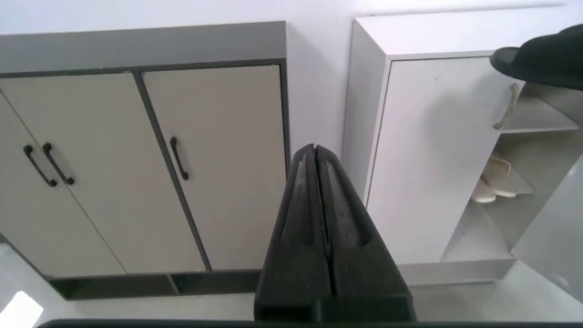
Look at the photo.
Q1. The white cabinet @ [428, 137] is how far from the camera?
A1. around 0.590 metres

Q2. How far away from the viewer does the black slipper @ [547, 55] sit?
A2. around 0.294 metres

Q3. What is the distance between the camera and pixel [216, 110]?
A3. around 0.543 metres

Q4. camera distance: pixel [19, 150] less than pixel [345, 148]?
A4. yes

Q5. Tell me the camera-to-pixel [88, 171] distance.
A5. around 0.641 metres

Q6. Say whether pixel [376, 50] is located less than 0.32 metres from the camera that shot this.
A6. no

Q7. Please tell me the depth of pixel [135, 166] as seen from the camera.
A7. around 0.626 metres

